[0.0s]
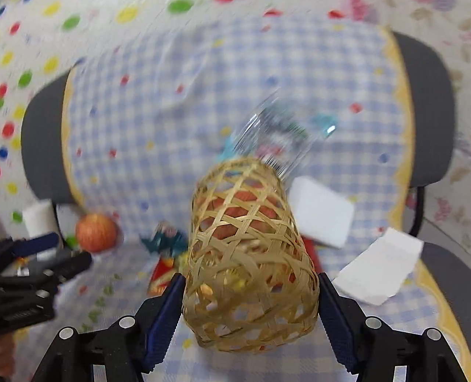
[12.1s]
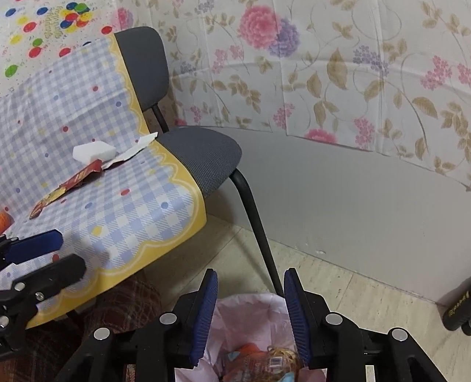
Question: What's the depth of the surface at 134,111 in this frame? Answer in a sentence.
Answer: The distance from the camera to the surface at 134,111 is 54.6 cm.

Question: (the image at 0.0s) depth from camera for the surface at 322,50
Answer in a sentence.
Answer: Seen from the camera, the surface at 322,50 lies at a depth of 26.4 cm.

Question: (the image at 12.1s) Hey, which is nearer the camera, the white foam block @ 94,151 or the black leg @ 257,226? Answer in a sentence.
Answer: Between the black leg @ 257,226 and the white foam block @ 94,151, the nearer to the camera turns out to be the black leg.

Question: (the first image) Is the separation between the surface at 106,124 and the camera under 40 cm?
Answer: Yes.

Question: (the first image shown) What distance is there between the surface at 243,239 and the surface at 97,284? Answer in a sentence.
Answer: As the crow flies, the surface at 243,239 to the surface at 97,284 is 28.0 cm.

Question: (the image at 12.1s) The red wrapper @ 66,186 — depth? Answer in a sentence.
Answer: In camera coordinates, the red wrapper @ 66,186 has a depth of 38.6 cm.

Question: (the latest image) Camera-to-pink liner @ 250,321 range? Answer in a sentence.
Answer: In camera coordinates, the pink liner @ 250,321 has a depth of 36.4 cm.

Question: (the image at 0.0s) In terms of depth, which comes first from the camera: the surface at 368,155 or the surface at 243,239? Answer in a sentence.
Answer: Out of the surface at 368,155 and the surface at 243,239, closest to the camera is the surface at 243,239.

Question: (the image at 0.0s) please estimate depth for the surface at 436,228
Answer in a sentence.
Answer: From the lens, the surface at 436,228 is about 36.3 cm away.

